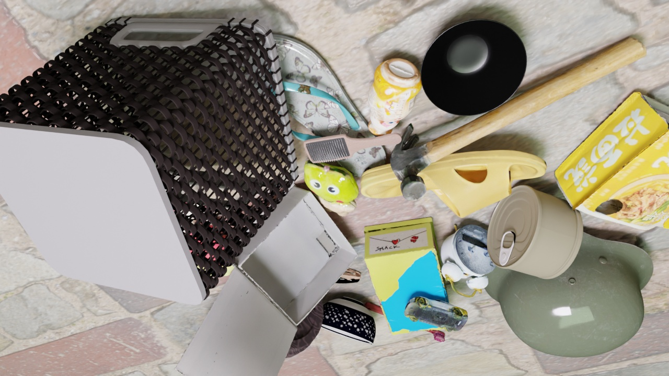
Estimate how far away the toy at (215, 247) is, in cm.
84.4
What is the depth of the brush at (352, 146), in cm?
66.9
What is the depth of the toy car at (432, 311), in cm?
80.8
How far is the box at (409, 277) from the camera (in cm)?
84.5
